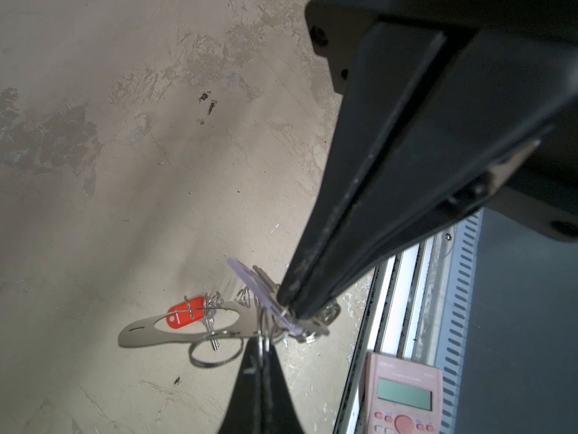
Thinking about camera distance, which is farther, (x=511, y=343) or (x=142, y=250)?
(x=511, y=343)

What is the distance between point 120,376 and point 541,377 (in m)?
0.521

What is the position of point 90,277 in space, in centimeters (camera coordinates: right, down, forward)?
(-22.0, 6.3, 24.6)

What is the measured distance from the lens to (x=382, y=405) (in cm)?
29.1

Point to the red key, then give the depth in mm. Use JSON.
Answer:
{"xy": [186, 317], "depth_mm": 265}

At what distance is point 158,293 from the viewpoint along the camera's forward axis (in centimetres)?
26.2

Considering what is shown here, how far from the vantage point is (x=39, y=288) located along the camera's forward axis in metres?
0.231

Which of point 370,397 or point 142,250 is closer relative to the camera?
point 142,250

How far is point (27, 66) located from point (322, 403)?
53.7cm

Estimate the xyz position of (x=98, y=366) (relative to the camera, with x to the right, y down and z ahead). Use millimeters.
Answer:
(-198, 145, 234)

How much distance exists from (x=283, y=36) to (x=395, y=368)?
462 millimetres

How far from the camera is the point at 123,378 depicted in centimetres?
23.8

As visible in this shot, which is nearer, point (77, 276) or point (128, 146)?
point (77, 276)

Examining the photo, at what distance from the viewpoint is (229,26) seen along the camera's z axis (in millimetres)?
363

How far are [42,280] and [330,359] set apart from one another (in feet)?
1.091

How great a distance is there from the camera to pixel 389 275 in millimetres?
346

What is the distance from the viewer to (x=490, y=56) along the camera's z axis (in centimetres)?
5.3

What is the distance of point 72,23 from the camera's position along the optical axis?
300 millimetres
